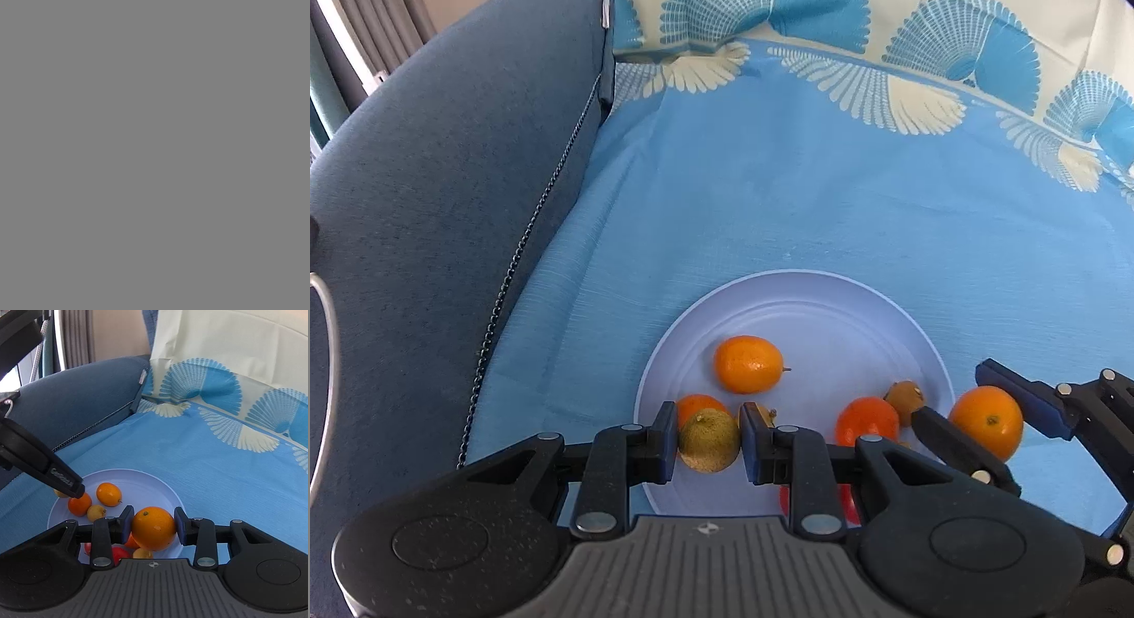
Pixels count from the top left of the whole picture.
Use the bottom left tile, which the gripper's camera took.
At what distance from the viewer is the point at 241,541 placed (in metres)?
0.068

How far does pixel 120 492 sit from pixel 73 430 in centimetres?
18.9

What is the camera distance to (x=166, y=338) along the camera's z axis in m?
0.446

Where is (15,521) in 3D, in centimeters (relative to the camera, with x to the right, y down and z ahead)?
(-21.6, 8.8, 20.3)

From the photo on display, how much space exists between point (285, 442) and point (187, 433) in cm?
28.8

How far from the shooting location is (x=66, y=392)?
1.048 ft

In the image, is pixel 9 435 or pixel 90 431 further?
pixel 90 431

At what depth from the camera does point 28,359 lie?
0.670m

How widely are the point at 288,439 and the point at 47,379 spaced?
25.49 inches

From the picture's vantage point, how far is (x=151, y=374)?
0.509 meters

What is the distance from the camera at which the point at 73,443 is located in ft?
1.175

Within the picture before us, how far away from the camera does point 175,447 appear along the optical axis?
0.377 meters

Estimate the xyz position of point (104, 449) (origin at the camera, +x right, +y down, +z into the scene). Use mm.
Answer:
(-100, -31, 354)

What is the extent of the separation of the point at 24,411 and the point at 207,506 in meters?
0.352

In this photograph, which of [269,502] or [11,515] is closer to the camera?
[11,515]

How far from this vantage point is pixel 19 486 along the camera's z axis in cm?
23.6

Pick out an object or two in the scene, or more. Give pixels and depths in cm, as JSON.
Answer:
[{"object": "yellow fruit", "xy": [96, 513], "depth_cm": 22.7}, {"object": "big orange", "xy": [154, 528], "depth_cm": 11.0}]
